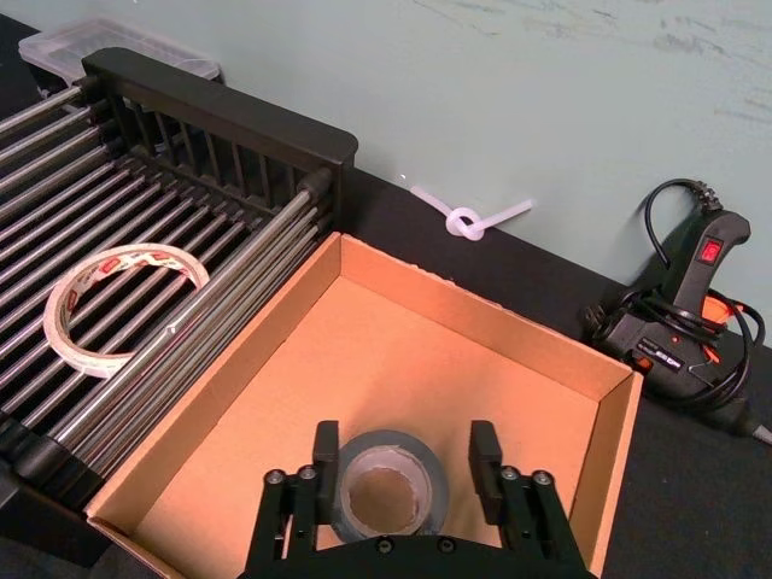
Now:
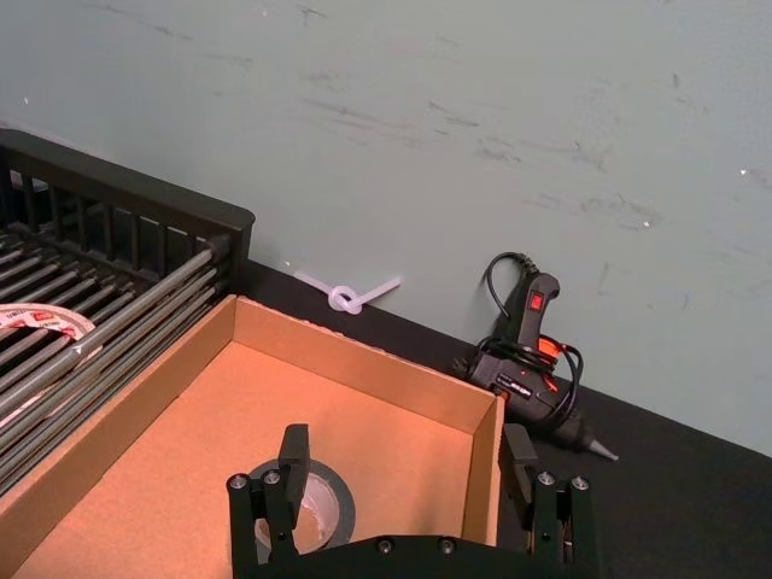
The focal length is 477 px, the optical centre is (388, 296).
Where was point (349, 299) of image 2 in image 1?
[470, 223]
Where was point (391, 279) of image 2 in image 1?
[521, 202]
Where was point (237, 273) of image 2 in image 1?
[340, 206]
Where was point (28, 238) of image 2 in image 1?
[148, 162]
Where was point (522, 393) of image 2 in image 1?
[670, 364]
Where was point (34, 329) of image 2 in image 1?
[156, 268]
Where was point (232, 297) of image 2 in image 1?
[336, 235]
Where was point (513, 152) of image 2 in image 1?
[711, 37]
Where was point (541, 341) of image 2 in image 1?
[707, 302]
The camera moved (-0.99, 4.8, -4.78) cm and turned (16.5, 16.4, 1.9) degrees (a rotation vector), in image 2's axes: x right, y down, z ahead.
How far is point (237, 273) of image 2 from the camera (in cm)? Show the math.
In image 1: (340, 206)
Lens distortion: small
Without the rotation = (340, 206) rotated by (-16.5, -16.4, -1.9) degrees = (194, 348)
Parallax in y = 348 - 273 = 75 px
Pixels from centre = 348 - 296 = 52 px
Depth = (focal length · move down - pixels from centre · move ahead) / parallax = (477 · 4.8 - 52 · (-4.78)) / 75 = (2289.6 - (-248.56)) / 75 = 2538.16 / 75 = 33.8 cm
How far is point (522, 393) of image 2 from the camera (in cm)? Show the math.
In image 1: (670, 364)
Lens distortion: small
Without the rotation = (670, 364) rotated by (-16.5, -16.4, -1.9) degrees = (526, 490)
Parallax in y = 490 - 393 = 97 px
Pixels from centre = 490 - 296 = 194 px
Depth = (focal length · move down - pixels from centre · move ahead) / parallax = (477 · 4.8 - 194 · (-4.78)) / 97 = (2289.6 - (-927.32)) / 97 = 3216.92 / 97 = 33.2 cm
